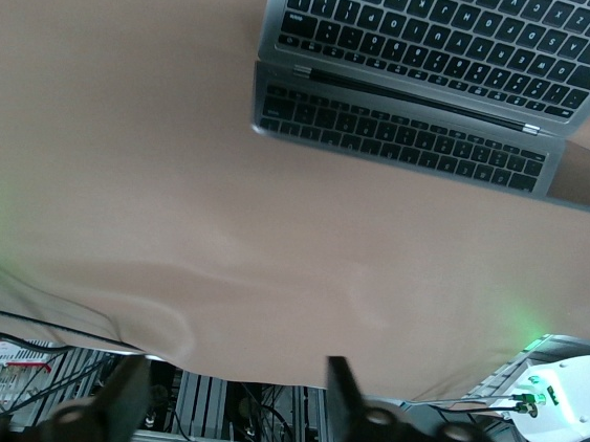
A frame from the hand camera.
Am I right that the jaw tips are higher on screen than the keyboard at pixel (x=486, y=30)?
no
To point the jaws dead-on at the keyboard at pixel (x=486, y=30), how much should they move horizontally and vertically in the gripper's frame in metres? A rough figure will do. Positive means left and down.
(-0.19, -0.20)
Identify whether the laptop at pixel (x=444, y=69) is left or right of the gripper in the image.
right
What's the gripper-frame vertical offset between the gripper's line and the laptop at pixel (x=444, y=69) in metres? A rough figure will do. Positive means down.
-0.17
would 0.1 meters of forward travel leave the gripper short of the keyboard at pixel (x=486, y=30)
yes
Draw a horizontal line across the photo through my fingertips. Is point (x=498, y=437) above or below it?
below
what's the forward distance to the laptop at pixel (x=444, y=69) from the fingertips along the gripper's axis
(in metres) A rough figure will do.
0.19
